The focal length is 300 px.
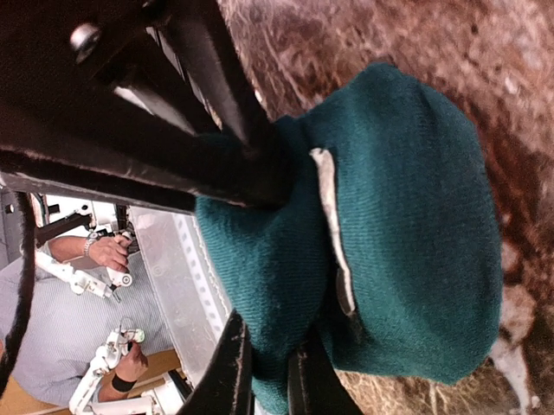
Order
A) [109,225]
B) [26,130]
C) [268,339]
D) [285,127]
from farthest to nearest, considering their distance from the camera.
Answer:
1. [109,225]
2. [285,127]
3. [268,339]
4. [26,130]

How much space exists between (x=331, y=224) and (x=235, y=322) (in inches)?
1.28

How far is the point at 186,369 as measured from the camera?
1.719 feet

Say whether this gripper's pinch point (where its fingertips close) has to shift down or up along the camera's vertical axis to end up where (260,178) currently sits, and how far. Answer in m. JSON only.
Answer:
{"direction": "up", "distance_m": 0.037}

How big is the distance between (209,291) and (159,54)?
167mm

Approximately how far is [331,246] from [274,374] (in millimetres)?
34

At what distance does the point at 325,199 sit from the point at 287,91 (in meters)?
0.042

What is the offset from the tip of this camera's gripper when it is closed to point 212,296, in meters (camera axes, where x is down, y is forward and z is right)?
(0.034, 0.125, -0.041)

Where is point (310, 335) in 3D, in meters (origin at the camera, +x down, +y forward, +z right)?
(0.028, 0.060, 0.009)

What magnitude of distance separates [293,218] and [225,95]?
0.034 metres

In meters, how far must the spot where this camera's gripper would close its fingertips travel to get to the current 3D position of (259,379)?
0.020

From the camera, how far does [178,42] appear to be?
0.209 ft

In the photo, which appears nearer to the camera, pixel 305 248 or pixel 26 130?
pixel 26 130

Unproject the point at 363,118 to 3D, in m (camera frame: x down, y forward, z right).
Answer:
(-0.019, 0.060, 0.021)

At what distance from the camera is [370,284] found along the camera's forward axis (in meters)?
0.059

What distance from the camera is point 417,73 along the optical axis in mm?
54

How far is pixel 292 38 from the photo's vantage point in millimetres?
83

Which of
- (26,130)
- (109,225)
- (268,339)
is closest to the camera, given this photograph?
(26,130)

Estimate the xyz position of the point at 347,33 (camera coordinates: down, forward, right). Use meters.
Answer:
(-0.045, 0.066, 0.020)

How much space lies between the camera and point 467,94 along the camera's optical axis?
0.046 meters

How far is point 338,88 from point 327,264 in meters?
0.046

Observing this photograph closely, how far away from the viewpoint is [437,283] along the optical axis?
0.162 feet

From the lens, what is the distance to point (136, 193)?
7.0cm

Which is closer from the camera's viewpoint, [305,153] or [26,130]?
[26,130]

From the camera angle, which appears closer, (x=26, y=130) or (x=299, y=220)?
(x=26, y=130)

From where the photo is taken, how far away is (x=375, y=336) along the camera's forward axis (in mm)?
62

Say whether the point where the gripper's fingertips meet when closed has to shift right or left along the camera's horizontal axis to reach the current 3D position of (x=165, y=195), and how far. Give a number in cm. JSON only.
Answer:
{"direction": "left", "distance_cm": 2.8}
